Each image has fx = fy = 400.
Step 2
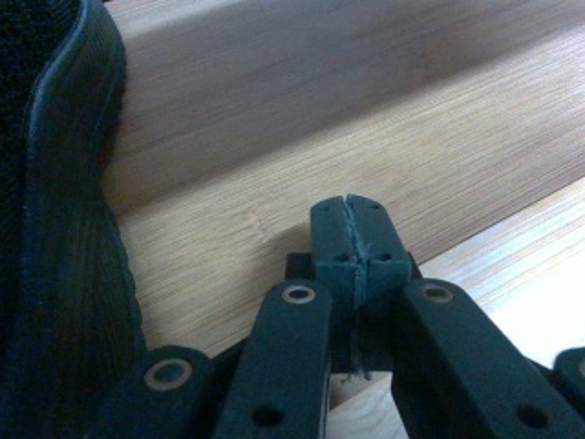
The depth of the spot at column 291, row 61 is 16.5 cm.
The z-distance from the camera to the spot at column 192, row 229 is 12.5 cm.
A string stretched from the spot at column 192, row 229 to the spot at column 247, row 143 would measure 3.8 cm.
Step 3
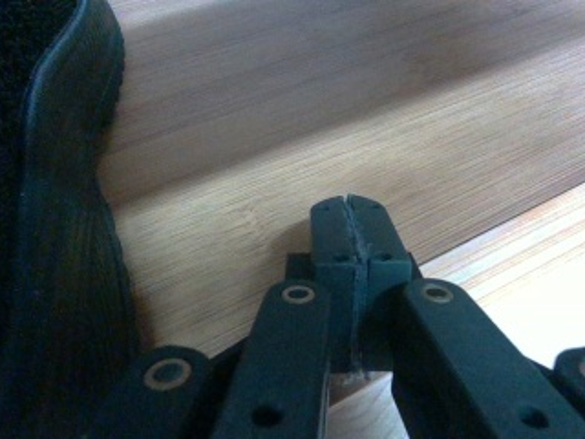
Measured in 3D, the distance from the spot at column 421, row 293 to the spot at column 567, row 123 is 11.7 cm.
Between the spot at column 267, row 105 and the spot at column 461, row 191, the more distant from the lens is the spot at column 267, row 105.
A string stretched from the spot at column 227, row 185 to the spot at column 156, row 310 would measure 4.5 cm.
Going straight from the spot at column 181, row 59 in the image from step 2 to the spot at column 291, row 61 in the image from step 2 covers 4.7 cm.
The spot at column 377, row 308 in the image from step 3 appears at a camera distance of 7.9 cm.
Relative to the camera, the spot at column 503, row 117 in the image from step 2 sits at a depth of 14.0 cm.
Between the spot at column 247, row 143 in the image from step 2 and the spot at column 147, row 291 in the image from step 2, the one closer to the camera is the spot at column 147, row 291 in the image from step 2.
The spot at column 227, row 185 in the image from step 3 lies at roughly 13.1 cm from the camera.
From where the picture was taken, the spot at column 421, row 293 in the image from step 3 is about 7.1 cm away.
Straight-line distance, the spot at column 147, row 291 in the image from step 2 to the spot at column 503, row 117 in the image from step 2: 13.4 cm.
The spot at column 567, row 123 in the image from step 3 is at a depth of 14.2 cm.
